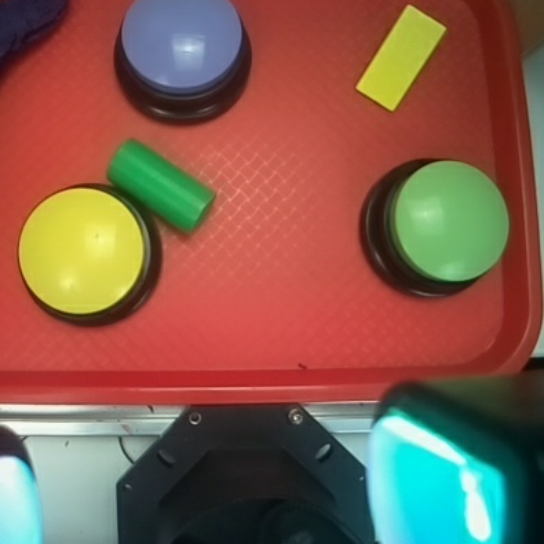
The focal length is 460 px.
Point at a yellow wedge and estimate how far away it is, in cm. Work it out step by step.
Position in the image: (401, 57)
Edge pixels: (373, 101), (428, 15)
Apparent size = √((428 − 373)² + (101 − 15)²) = 102 px
True size ≈ 6.5 cm
Depth = focal length × true size / apparent size = 460 × 6.5 / 102 = 29.3 cm
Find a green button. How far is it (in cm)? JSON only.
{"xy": [451, 219], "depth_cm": 25.3}
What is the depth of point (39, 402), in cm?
26.8
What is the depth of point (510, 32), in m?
0.281
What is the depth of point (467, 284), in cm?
26.7
